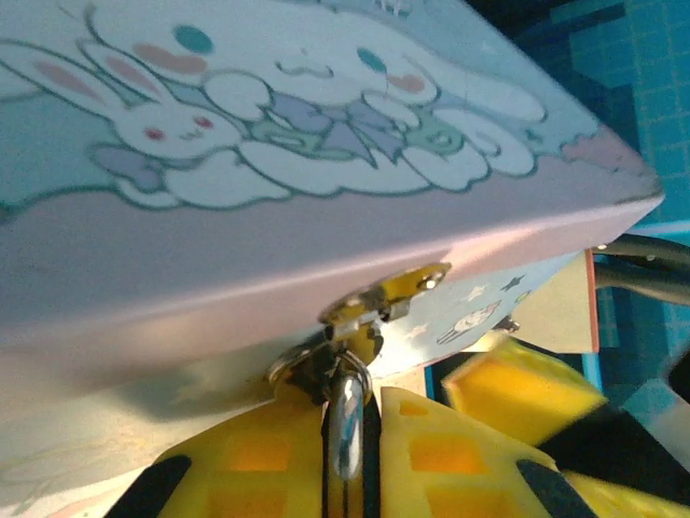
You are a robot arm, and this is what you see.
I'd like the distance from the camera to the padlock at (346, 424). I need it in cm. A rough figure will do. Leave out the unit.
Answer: 6
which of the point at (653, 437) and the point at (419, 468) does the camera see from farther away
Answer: point at (653, 437)
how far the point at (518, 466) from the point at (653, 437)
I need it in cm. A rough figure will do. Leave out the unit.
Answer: 14
